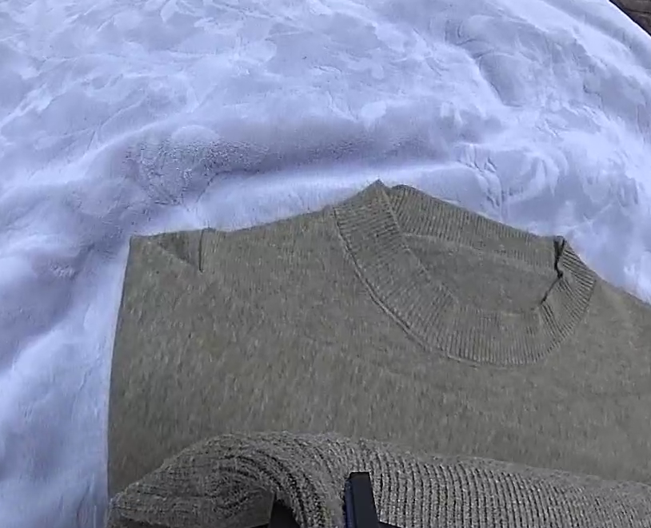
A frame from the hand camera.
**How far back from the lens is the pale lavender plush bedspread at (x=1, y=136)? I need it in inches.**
10.2 inches

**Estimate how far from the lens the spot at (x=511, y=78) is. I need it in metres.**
0.374 metres

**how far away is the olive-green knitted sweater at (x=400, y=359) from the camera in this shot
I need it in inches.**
10.1 inches

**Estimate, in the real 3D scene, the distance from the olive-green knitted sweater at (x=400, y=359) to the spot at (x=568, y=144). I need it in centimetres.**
21.8 centimetres

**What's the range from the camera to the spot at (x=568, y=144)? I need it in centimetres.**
33.5 centimetres

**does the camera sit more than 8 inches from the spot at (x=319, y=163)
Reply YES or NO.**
YES

